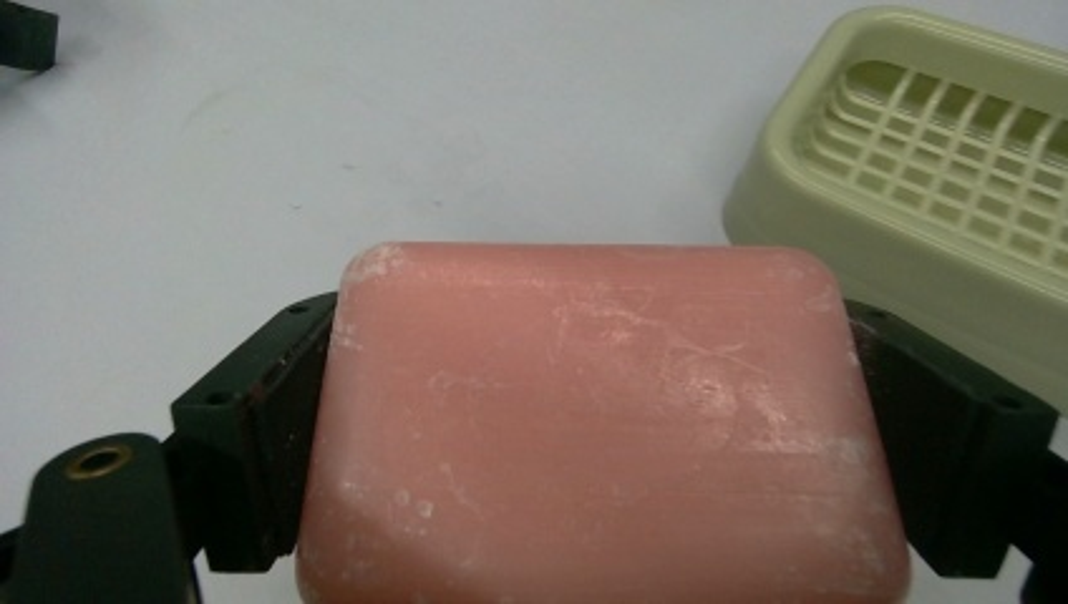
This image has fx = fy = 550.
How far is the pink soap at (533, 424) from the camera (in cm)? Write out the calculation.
True size ≈ 7.1 cm
Edges: (318, 424), (872, 424)
Size in the image = 872 − 318 = 554 px
Depth = focal length × true size / size in the image = 550 × 7.1 / 554 = 7.0 cm
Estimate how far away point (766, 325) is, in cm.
7.5
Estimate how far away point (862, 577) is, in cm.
6.1
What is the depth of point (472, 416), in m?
0.069
